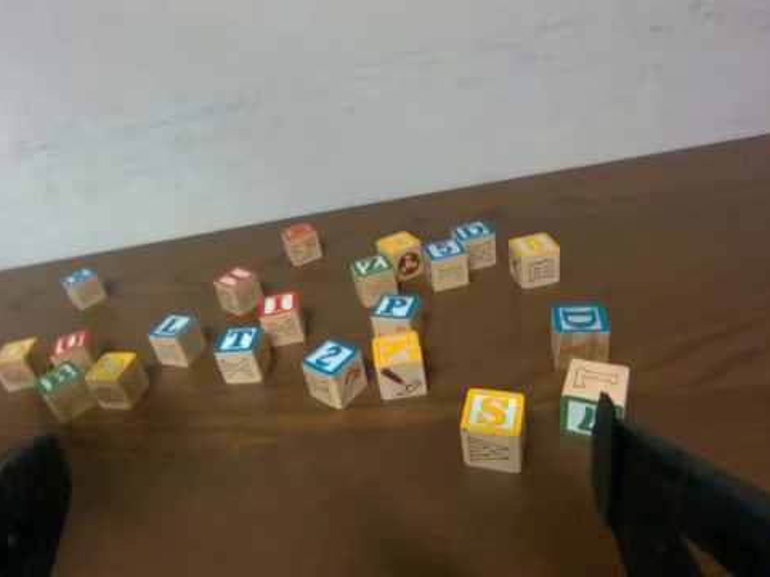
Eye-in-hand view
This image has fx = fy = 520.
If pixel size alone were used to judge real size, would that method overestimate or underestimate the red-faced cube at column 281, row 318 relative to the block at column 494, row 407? underestimate
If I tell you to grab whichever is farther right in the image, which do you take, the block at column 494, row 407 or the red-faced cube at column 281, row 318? the block
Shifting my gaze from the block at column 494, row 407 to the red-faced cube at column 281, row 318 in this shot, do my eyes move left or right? left
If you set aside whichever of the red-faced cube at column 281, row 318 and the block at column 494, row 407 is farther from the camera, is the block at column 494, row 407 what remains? yes
